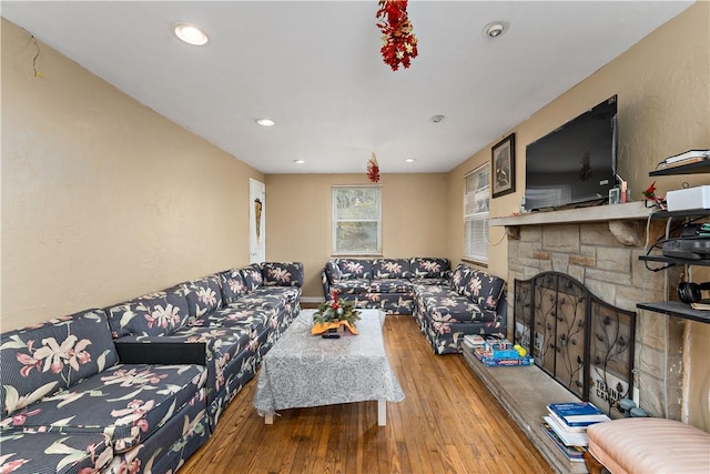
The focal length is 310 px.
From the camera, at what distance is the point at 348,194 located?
5.87 metres

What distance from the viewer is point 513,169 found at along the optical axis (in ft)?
10.9

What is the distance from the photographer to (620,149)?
6.46ft

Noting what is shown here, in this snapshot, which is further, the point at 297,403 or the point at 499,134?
the point at 499,134

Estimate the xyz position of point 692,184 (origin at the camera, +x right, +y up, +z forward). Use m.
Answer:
(1.67, 0.26, 1.53)

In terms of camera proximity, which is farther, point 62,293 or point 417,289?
point 417,289

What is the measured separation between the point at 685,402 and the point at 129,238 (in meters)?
3.70

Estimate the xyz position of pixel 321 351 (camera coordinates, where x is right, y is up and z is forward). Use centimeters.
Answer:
(-24, -82, 221)

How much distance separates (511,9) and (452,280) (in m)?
3.88

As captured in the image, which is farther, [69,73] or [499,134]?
[499,134]

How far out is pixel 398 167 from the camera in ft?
17.1

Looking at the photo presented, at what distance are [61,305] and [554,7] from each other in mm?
3268

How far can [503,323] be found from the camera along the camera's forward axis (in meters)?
3.35

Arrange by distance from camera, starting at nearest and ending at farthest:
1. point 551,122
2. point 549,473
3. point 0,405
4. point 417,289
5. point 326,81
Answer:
point 0,405 → point 549,473 → point 326,81 → point 551,122 → point 417,289

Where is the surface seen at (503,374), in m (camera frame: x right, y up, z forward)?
(1.20, -1.11, 2.49)

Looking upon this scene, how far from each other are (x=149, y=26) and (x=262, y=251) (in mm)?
4342

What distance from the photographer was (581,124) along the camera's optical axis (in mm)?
2025

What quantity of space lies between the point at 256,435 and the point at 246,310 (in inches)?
57.3

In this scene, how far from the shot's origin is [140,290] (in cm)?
265

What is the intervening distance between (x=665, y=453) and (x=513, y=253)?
2.01 meters

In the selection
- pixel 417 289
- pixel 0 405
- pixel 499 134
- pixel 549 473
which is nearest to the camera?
pixel 0 405

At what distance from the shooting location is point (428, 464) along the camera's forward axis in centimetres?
181

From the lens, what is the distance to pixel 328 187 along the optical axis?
5.80m
